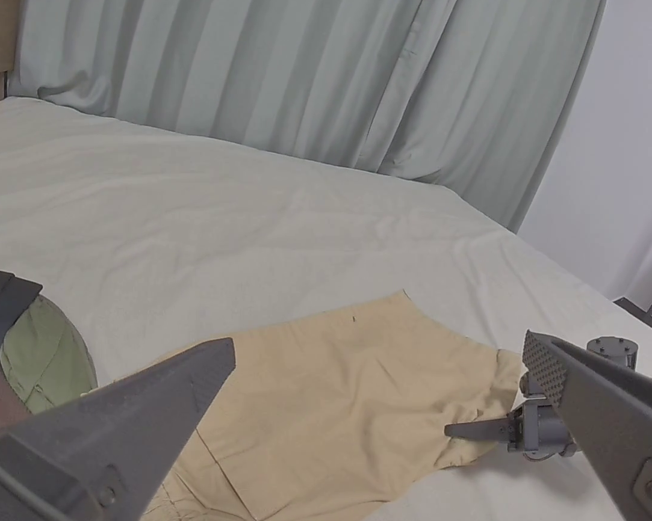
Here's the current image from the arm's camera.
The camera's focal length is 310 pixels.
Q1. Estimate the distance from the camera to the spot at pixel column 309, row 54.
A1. 980 millimetres

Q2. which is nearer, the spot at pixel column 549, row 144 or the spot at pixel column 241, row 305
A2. The spot at pixel column 241, row 305

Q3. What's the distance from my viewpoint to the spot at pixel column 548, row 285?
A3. 819 millimetres

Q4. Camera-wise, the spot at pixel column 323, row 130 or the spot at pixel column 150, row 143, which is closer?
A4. The spot at pixel column 150, row 143

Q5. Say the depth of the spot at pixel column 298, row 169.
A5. 1052 millimetres

